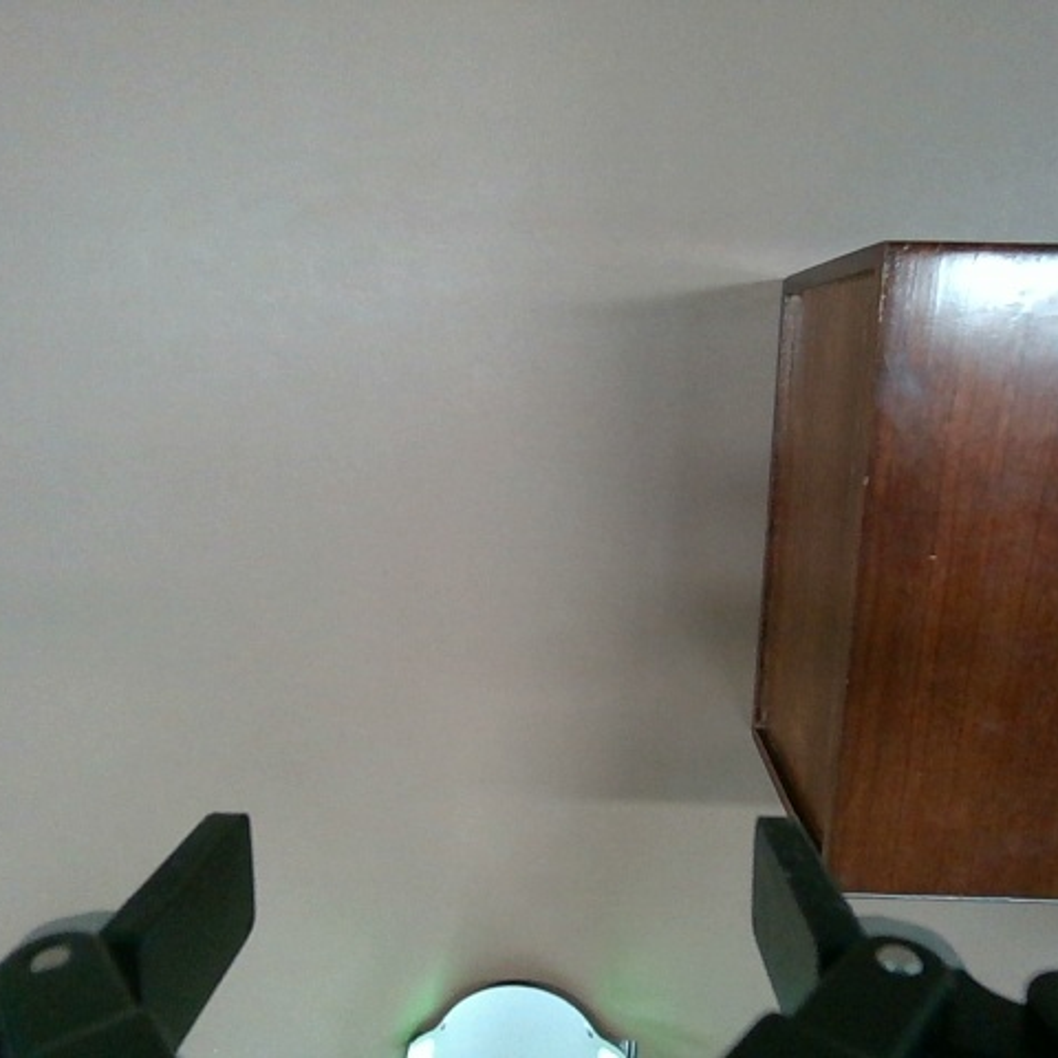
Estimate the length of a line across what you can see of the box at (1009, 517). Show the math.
Actual span ~ 33.7 cm
Opposite edges: (1002, 893), (1015, 247)
Apparent span = sqrt((1015 - 1002)**2 + (893 - 247)**2) = 646 px
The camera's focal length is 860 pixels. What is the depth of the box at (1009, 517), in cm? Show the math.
Distance = focal length * actual span / apparent span = 860 * 33.7 / 646 = 44.9 cm
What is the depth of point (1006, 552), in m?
0.423
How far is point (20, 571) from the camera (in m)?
0.663
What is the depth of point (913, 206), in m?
0.588
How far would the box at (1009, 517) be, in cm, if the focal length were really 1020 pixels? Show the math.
Distance = focal length * actual span / apparent span = 1020 * 33.7 / 646 = 53.2 cm
